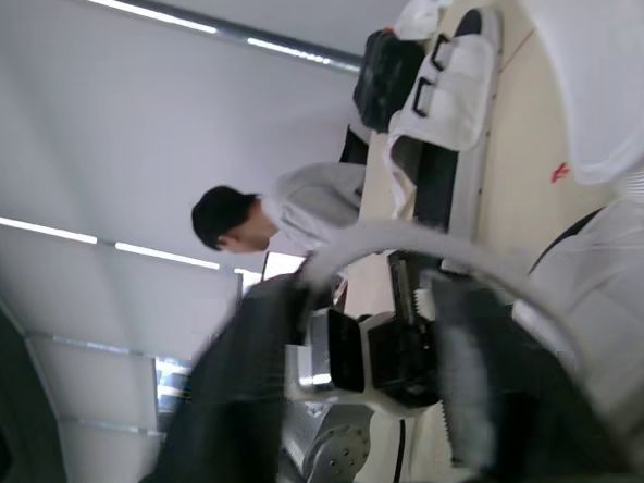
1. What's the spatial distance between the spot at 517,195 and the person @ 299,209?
They're about 30.9 inches apart.
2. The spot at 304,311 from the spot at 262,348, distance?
It comes to 0.7 inches.
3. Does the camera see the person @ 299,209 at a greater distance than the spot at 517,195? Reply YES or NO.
YES.
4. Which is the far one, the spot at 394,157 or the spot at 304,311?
I'd go with the spot at 394,157.
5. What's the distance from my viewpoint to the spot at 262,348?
About 2.9 inches from the camera.
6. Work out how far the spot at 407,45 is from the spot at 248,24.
The distance is about 23.3 inches.
